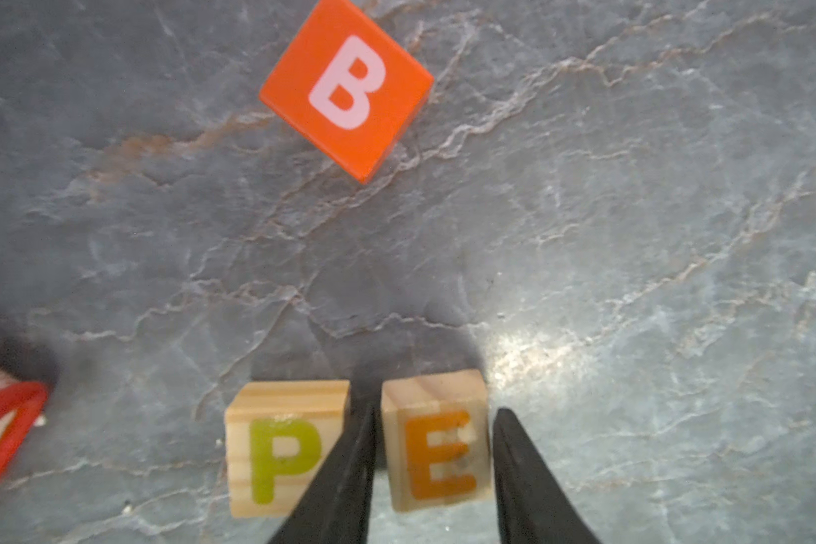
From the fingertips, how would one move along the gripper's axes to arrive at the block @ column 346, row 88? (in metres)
0.02 meters to the left, 0.08 meters up, 0.02 meters forward.
